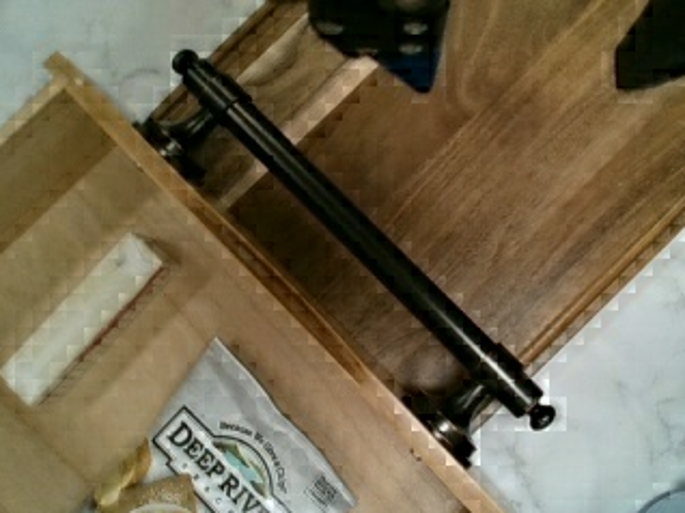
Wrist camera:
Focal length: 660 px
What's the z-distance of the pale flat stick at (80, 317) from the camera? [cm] about 39.4 cm
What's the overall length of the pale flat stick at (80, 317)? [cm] about 11.3 cm
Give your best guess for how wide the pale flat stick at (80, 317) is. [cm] about 2.9 cm
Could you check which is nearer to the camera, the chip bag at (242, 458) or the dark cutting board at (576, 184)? the chip bag
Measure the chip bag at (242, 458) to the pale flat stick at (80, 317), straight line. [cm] about 12.6 cm
